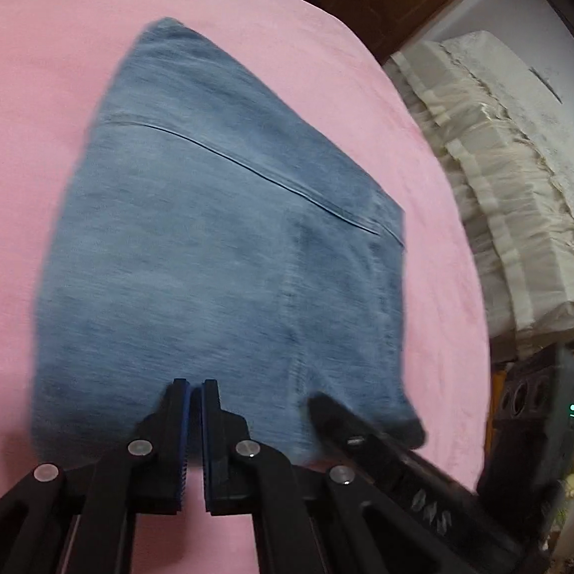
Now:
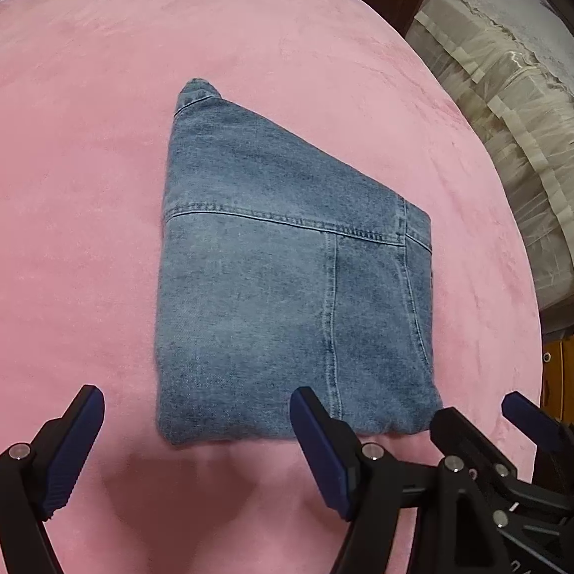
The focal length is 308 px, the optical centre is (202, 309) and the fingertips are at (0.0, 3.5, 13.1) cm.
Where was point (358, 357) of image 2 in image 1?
[323, 359]
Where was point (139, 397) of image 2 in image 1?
[4, 381]
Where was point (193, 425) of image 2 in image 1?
[79, 438]
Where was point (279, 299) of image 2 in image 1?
[231, 258]
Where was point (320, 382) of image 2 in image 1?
[282, 384]
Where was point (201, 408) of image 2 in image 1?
[95, 409]
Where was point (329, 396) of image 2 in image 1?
[290, 406]
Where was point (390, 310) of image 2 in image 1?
[361, 305]
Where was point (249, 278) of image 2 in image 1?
[193, 217]
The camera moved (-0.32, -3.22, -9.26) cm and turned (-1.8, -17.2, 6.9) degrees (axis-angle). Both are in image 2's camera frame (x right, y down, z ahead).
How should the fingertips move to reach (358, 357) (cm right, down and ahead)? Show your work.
Same point in image 1: (323, 359)
Lens distortion: too large to triangulate
Estimated depth ≈ 26.2 cm
Right of the camera ≈ 14.8 cm
Down from the camera ≈ 4.6 cm
From the fingertips = (right, down, depth) - fingertips = (14.8, 4.6, 26.2) - (0.0, 3.5, 13.1) = (14.8, 1.1, 13.1) cm
If I closed now, would that point be between the fingertips? no
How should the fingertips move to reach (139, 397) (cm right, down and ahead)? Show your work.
Same point in image 1: (4, 381)
Lens distortion: too large to triangulate
Estimated depth ≈ 26.0 cm
Right of the camera ≈ -5.5 cm
Down from the camera ≈ 7.8 cm
From the fingertips = (right, down, depth) - fingertips = (-5.5, 7.8, 26.0) - (0.0, 3.5, 13.1) = (-5.5, 4.3, 12.9) cm
If I closed now, would that point be between the fingertips? no
